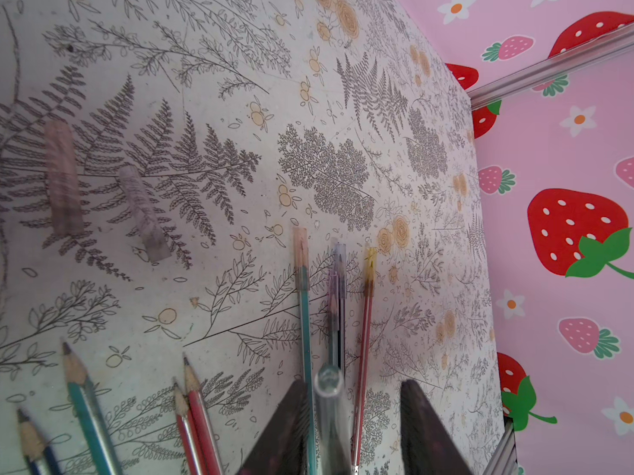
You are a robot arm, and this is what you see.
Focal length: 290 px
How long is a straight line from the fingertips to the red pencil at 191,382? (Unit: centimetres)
11.2 centimetres away.

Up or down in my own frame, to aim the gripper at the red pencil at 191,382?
Shift down.

